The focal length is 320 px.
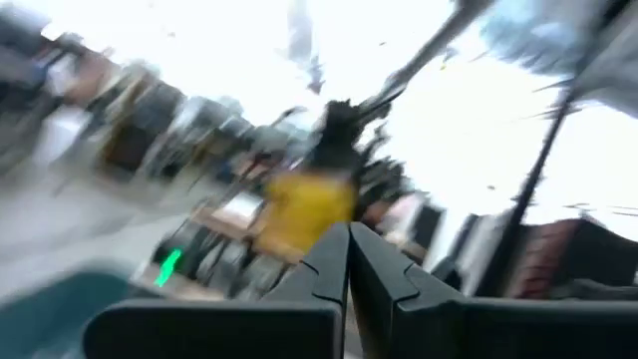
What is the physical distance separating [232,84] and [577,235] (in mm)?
4032

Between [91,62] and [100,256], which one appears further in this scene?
[91,62]

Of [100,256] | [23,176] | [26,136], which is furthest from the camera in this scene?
[26,136]

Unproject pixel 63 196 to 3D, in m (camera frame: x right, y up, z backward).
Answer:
(-2.631, -0.151, -3.258)

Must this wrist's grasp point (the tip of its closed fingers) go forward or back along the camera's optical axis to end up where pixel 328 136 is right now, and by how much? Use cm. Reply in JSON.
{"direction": "forward", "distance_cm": 29.2}

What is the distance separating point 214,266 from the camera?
2.72 meters

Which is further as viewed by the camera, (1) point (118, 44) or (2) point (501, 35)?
(1) point (118, 44)

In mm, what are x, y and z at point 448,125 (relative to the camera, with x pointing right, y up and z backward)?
(1649, 740, -4178)

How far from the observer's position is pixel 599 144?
3.04 metres

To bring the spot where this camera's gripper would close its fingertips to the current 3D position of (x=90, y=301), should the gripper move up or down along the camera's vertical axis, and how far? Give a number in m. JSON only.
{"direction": "down", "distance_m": 0.184}

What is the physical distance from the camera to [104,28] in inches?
158.93

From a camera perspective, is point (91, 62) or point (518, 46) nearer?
point (518, 46)

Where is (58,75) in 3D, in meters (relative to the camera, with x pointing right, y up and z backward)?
(-3.290, 1.338, -3.996)

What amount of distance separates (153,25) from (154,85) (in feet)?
2.46

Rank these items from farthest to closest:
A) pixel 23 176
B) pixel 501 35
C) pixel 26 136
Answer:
pixel 26 136 → pixel 23 176 → pixel 501 35

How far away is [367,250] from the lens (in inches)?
3.21

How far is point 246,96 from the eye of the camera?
4404 millimetres

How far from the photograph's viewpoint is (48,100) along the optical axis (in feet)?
13.13

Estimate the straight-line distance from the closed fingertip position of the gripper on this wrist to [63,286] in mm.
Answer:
569

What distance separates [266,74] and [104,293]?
13.721ft

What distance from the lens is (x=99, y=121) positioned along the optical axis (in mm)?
4222

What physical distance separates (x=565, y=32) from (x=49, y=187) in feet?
15.32

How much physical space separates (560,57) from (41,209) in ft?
14.06

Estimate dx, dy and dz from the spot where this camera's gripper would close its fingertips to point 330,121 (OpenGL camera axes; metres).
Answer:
(0.002, 0.095, -0.292)

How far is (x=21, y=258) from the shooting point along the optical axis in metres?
2.09

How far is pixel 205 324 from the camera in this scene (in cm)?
3.4

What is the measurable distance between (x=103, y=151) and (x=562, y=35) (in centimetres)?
505.6
